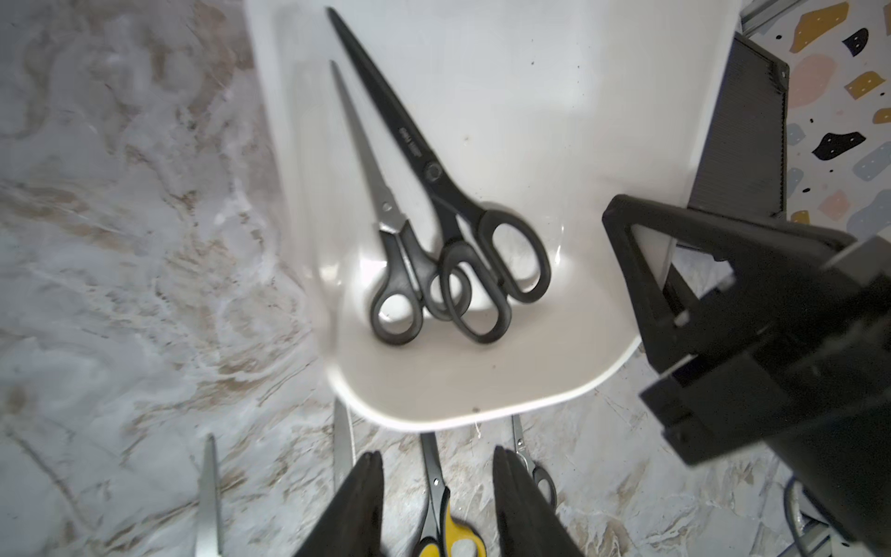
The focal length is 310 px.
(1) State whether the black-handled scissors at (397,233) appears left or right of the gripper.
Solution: From what I can see, left.
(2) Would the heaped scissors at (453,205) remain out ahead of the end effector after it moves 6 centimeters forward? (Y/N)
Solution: Y
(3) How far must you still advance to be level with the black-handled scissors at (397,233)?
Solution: 12.6 centimeters or so.
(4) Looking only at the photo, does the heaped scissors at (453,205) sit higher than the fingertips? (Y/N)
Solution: Y.
